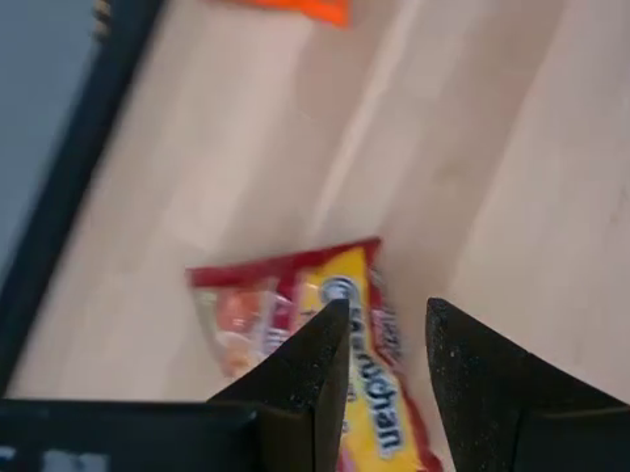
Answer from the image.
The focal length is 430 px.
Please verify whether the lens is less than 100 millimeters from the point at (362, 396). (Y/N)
N.

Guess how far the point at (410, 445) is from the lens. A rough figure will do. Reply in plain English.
The distance between the lens and the point at (410, 445) is 211 millimeters.

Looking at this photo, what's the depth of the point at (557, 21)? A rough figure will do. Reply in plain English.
The distance between the lens and the point at (557, 21) is 246 millimeters.

